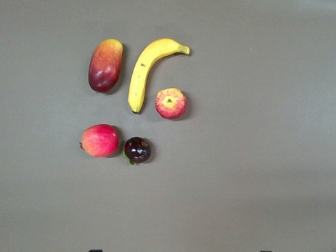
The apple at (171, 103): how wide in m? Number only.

0.066

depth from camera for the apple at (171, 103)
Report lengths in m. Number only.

0.566

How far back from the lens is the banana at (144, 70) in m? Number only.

0.587

